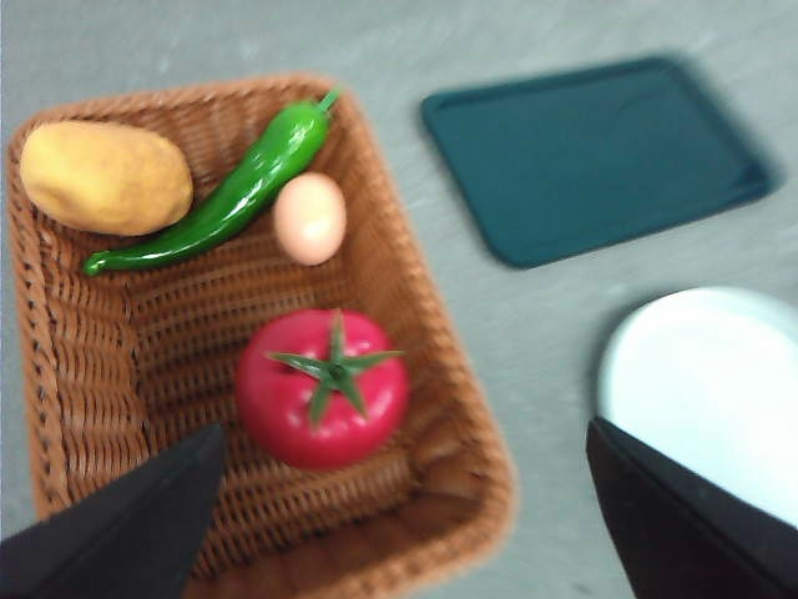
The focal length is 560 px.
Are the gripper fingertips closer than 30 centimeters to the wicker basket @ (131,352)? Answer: Yes.
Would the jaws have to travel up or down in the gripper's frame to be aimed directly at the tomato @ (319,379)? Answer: down
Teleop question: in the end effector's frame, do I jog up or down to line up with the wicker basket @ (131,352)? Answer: down
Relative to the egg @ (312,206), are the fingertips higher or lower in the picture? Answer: Lower.
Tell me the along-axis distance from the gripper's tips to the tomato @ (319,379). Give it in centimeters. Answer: 12
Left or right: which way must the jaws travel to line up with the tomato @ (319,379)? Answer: left
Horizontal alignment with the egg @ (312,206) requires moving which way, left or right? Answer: left
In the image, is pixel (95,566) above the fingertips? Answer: No.
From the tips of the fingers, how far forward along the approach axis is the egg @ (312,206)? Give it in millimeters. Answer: 222
